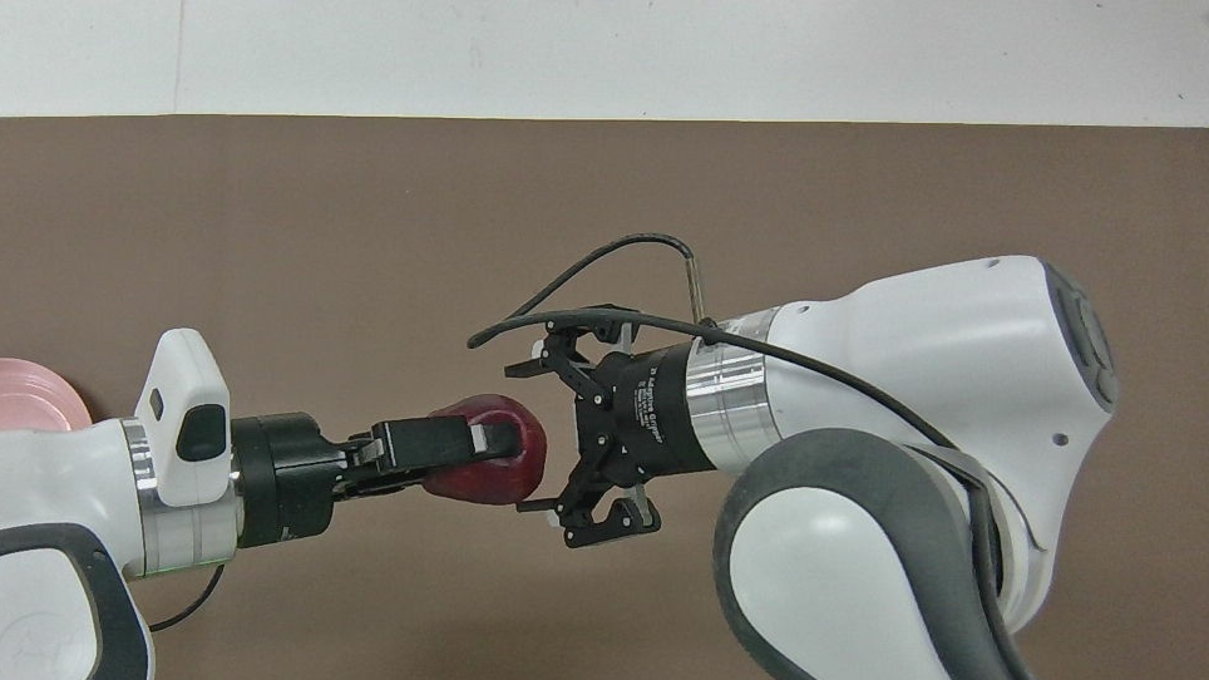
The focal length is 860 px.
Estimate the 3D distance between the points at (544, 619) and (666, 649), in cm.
12.5
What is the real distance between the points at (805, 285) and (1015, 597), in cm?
60.4
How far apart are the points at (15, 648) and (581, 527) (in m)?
0.312
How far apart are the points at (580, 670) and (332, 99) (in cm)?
66.1
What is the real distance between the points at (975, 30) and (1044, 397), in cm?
81.1
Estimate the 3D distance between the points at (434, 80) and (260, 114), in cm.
19.2
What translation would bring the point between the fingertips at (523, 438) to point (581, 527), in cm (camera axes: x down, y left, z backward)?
5.8, -3.8, 5.4
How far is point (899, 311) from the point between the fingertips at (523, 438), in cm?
28.4
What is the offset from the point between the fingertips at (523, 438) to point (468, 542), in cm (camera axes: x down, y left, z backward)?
10.1, 6.0, -26.2
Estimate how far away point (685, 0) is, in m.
0.966
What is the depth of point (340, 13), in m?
0.951
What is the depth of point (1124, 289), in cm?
90.3
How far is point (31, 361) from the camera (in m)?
0.880
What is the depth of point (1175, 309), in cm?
90.2
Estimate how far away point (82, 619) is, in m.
0.388
